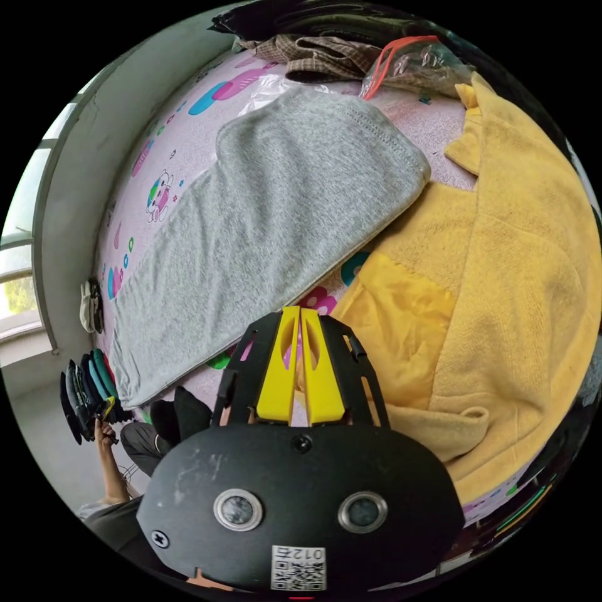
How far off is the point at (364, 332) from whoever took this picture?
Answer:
174 millimetres
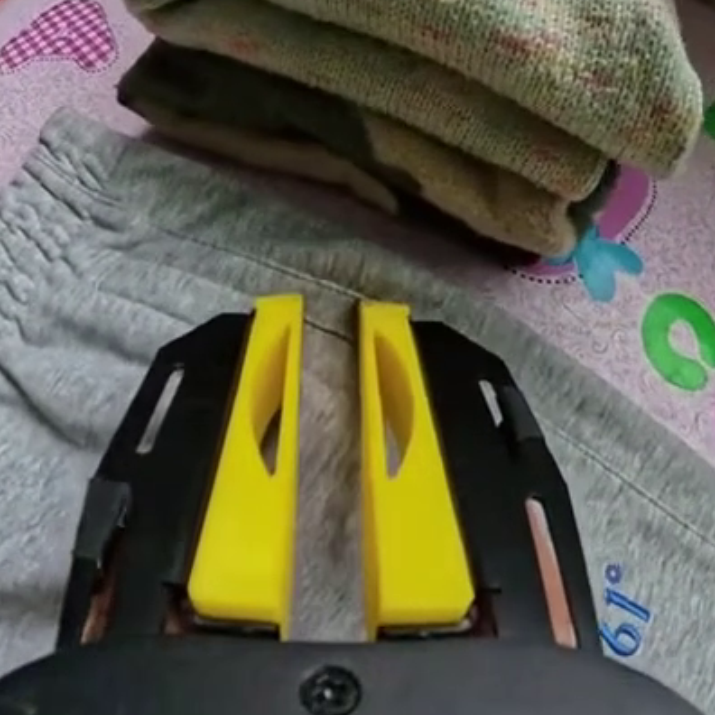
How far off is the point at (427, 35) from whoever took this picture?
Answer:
141 millimetres
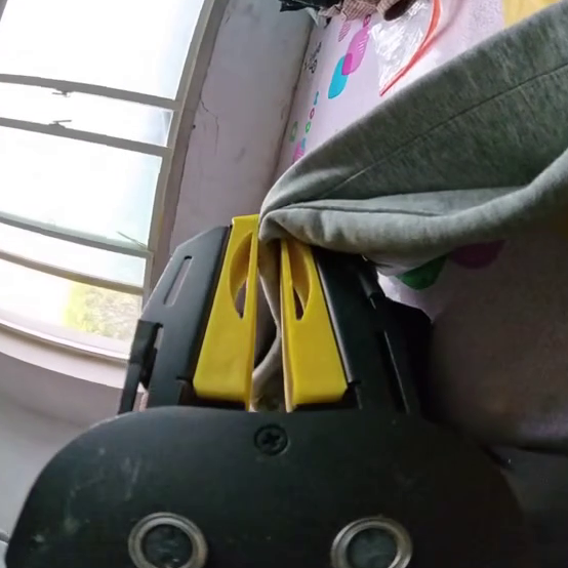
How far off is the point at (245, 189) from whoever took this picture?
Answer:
1326 millimetres
